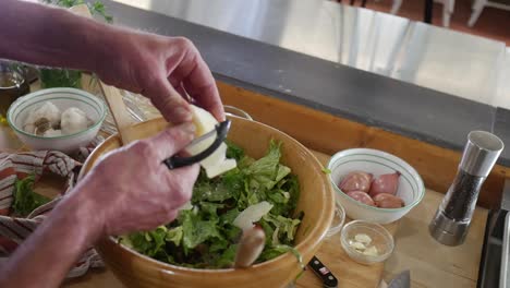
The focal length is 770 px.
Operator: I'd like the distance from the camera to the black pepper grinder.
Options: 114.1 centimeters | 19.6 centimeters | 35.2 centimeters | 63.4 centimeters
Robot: 114.1 centimeters
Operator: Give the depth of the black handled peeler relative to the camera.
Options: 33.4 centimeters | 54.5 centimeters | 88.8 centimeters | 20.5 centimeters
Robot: 88.8 centimeters
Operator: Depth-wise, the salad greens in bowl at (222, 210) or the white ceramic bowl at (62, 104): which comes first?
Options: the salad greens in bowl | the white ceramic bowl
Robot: the salad greens in bowl
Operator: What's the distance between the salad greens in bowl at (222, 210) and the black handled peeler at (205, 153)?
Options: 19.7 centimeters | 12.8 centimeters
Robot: 19.7 centimeters
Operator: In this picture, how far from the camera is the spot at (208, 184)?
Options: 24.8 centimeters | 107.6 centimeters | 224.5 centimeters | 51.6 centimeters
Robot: 107.6 centimeters
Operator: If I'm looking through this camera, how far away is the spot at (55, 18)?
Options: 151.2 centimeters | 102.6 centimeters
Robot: 102.6 centimeters
